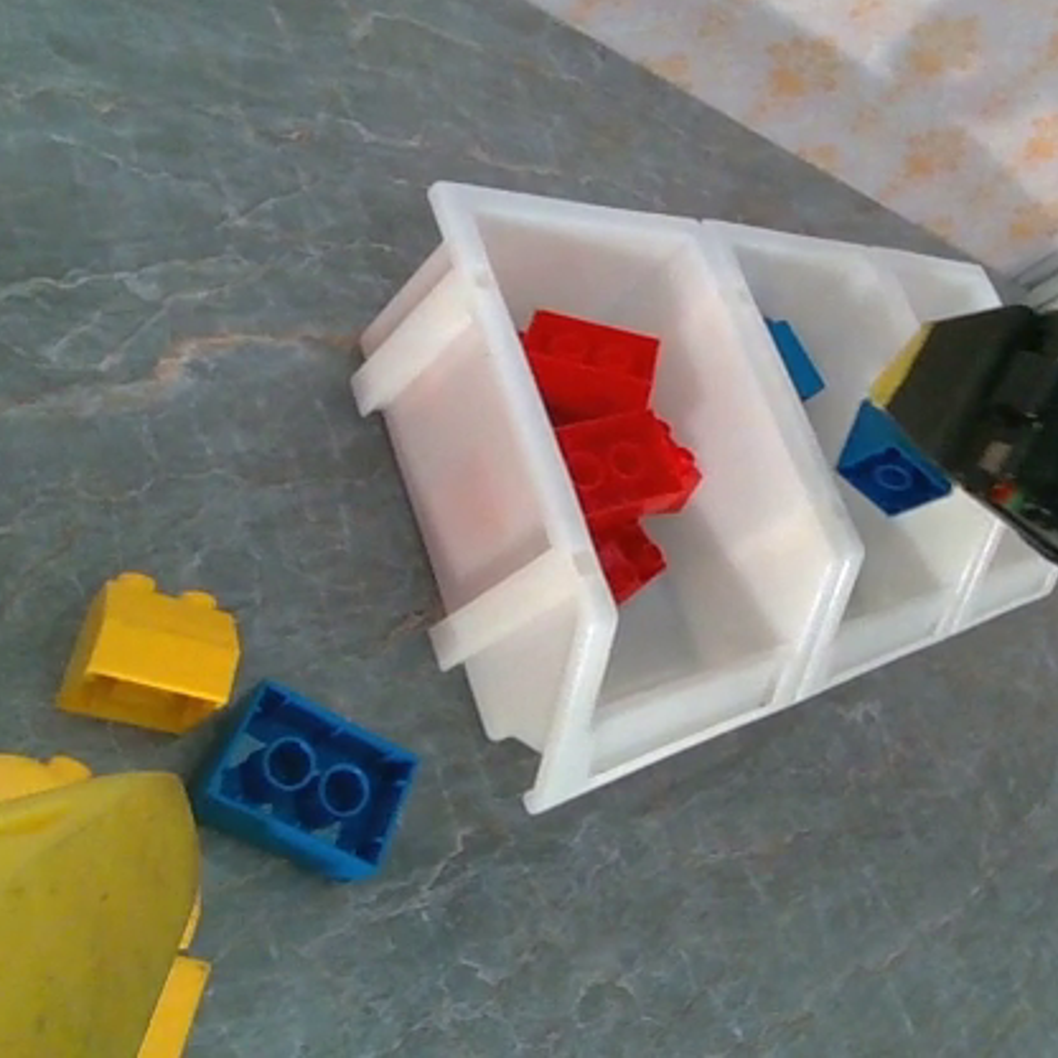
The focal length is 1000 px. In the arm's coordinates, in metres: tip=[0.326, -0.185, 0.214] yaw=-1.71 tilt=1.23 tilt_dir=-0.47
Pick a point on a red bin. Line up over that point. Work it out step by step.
Red bin: at (453, 385)
Where the gripper would land: (60, 1030)
Error right in the image ~ 0.039 m
Error up in the image ~ 0.170 m
Image right, in the arm's axes = (cos(yaw), sin(yaw)) = (cos(-1.71), sin(-1.71)) = (-0.139, -0.990)
Image up, in the arm's axes = (-sin(yaw), cos(yaw)) = (0.990, -0.139)
Move = error right * image right + error up * image up = 0.039 * (-0.139, -0.990) + 0.170 * (0.990, -0.139) = (0.163, -0.062) m
Goal = tip + move = (0.326, -0.185) + (0.163, -0.062) = (0.489, -0.247) m
Length of the move = sqrt(0.163**2 + (-0.062)**2) = 0.174 m
Lined up already (within 0.02 m)? 0.174 >= 0.02, so no
